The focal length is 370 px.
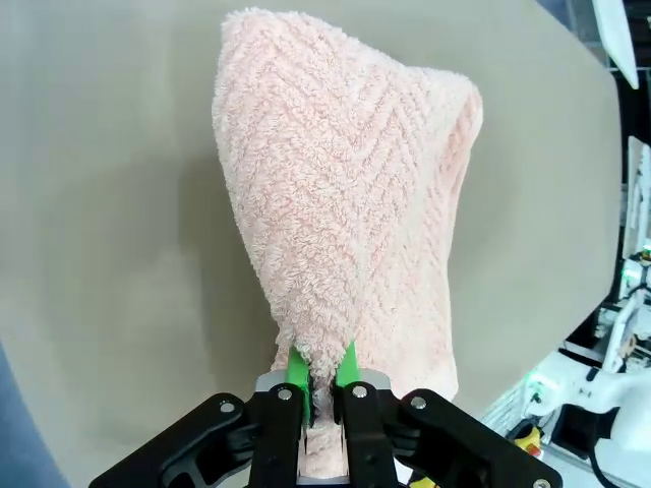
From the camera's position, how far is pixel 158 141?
18.8 cm

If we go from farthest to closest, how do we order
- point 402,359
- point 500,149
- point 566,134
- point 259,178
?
point 566,134
point 500,149
point 402,359
point 259,178

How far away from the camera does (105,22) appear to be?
15.4cm

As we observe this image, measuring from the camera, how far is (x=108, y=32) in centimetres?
15.7

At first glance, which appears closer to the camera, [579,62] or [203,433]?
[203,433]

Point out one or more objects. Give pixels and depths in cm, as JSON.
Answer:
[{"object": "towel", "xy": [346, 203], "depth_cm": 12.8}]

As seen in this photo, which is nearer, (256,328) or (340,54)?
(340,54)

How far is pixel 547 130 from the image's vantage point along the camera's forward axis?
43.6cm

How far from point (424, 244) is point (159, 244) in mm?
152

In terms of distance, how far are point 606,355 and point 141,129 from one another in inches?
85.98

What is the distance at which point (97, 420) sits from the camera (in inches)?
7.47

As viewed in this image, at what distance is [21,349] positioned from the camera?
0.520 feet

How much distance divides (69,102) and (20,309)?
11.9 cm

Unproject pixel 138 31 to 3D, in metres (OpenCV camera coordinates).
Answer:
(-0.107, -0.126, 0.167)

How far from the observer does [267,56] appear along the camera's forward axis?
117 mm

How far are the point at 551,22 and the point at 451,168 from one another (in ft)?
1.626

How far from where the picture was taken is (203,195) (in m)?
0.209

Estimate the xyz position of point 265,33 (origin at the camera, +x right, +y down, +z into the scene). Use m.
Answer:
(-0.021, -0.078, 0.116)
